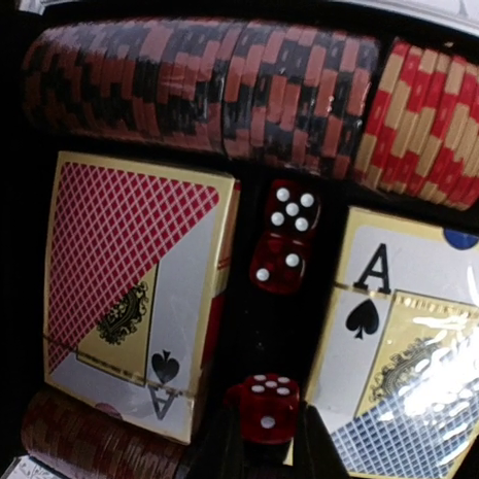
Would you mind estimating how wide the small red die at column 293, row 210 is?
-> 0.6 inches
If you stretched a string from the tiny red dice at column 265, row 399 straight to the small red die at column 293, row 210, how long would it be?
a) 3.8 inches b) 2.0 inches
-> b
